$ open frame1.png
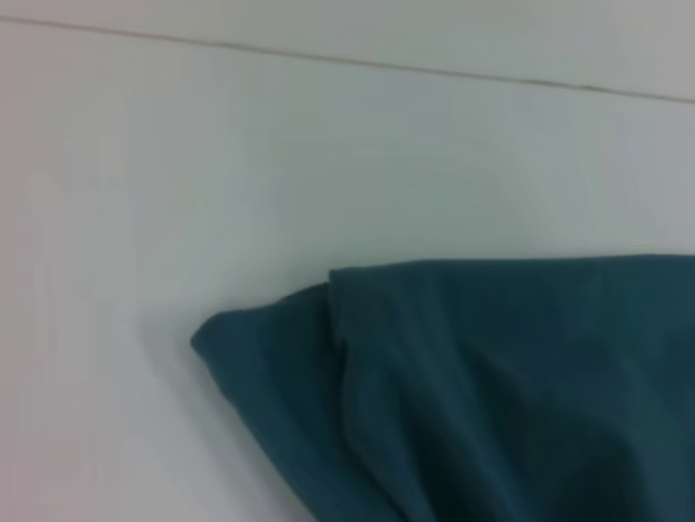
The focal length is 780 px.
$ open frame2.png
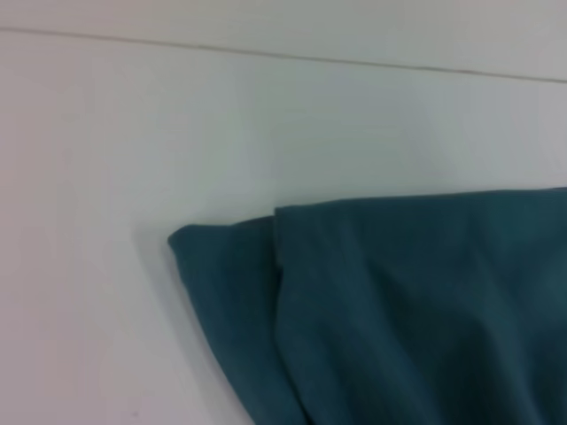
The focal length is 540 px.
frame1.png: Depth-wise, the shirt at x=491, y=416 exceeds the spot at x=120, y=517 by 5.3 centimetres.
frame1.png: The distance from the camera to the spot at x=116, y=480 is 19.5 centimetres.
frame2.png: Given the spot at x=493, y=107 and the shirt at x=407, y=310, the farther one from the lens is the spot at x=493, y=107.
